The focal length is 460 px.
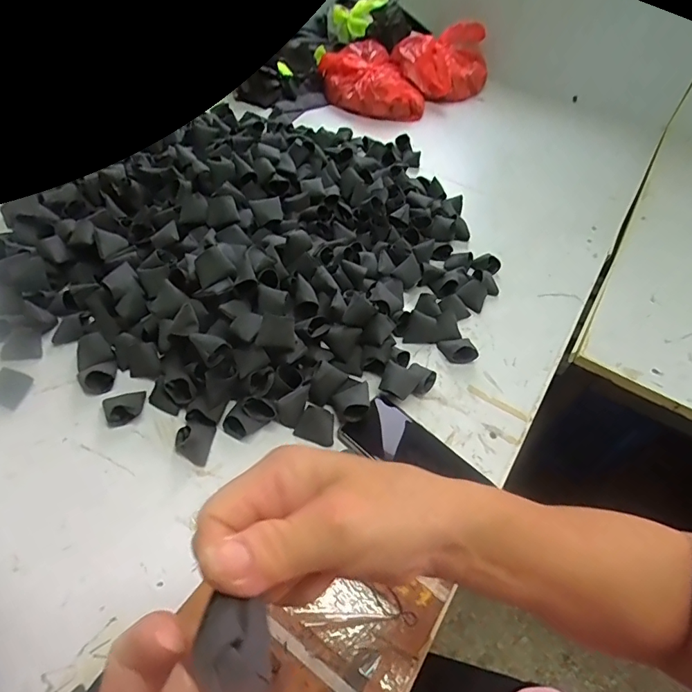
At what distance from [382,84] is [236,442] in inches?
33.37

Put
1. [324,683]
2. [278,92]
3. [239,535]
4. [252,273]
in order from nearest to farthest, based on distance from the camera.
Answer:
[239,535] → [324,683] → [252,273] → [278,92]

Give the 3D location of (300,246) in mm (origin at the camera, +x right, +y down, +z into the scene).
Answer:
(-56, -123, 564)

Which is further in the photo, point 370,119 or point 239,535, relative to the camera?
point 370,119

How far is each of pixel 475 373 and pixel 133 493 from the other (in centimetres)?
40.5

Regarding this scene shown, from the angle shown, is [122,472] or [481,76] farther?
[481,76]

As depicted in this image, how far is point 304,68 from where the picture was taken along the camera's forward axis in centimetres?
104.9

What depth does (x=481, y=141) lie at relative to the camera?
1.188m

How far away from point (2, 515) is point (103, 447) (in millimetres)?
99

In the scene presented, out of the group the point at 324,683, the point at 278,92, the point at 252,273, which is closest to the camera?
the point at 324,683

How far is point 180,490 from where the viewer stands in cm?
45.2

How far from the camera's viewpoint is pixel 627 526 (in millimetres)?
277

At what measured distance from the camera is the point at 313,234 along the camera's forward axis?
0.687 metres

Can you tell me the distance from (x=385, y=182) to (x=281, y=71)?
0.457m

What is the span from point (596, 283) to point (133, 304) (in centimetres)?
64.9

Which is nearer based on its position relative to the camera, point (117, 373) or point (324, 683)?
point (324, 683)

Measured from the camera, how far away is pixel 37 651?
1.173ft

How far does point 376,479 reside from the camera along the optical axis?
187mm

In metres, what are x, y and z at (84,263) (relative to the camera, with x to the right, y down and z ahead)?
(-0.341, -0.108, 0.598)

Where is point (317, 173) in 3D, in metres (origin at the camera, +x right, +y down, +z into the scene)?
(-0.045, -0.278, 0.739)

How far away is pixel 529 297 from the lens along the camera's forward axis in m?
0.680

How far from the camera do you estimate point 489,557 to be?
0.219m

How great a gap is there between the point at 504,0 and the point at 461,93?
34.6cm
